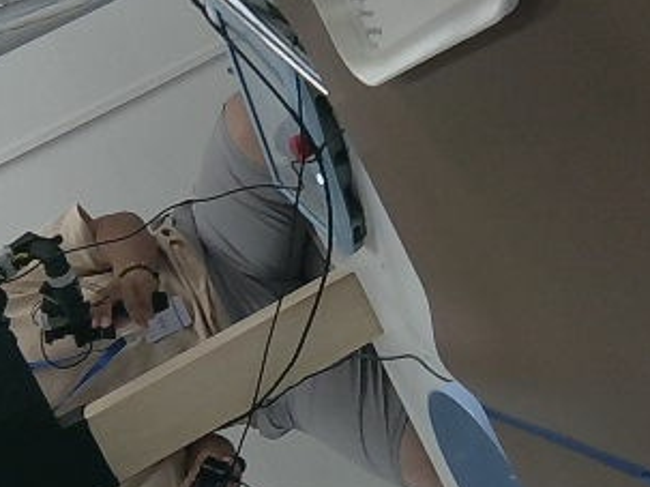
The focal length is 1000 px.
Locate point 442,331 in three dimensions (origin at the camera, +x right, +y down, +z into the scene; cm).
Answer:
(8.0, 6.1, 69.6)

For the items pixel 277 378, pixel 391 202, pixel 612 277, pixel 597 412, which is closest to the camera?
pixel 612 277

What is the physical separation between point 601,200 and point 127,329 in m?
1.148

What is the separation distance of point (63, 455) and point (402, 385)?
46.0 centimetres

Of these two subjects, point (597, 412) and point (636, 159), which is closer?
point (636, 159)

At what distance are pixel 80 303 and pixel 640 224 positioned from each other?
1.072 m

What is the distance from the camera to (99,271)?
157.7cm

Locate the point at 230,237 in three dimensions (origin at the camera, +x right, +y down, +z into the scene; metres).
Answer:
(-0.150, -0.010, 1.580)

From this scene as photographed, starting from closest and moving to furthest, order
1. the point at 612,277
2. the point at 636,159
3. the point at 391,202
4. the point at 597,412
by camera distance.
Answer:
1. the point at 636,159
2. the point at 612,277
3. the point at 597,412
4. the point at 391,202

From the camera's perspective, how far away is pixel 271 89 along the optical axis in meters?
1.081

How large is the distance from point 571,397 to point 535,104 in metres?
0.194

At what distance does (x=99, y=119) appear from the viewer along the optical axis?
251.0 cm

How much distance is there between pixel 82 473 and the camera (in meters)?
1.221

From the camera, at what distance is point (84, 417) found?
1230 mm

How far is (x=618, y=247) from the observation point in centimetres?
43.3

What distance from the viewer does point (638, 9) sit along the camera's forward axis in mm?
344

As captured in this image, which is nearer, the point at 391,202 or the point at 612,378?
the point at 612,378

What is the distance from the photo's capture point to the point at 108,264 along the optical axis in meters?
1.585

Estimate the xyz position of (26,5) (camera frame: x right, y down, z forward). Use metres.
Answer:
(-0.137, -0.109, 0.449)

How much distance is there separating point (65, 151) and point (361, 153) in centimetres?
194.3

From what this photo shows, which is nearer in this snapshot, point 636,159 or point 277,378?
point 636,159

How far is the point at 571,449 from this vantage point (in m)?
0.597

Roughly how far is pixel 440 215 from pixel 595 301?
145 mm
